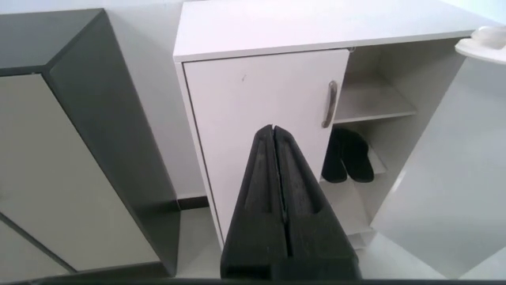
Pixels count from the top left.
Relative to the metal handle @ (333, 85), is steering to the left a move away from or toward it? Away from.
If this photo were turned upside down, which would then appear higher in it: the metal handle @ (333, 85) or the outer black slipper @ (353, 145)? The outer black slipper.
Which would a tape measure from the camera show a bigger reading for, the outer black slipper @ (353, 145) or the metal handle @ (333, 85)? The outer black slipper.
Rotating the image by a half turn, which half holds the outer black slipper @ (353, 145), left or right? Left.
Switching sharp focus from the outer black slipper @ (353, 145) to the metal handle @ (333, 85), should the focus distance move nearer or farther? Nearer.
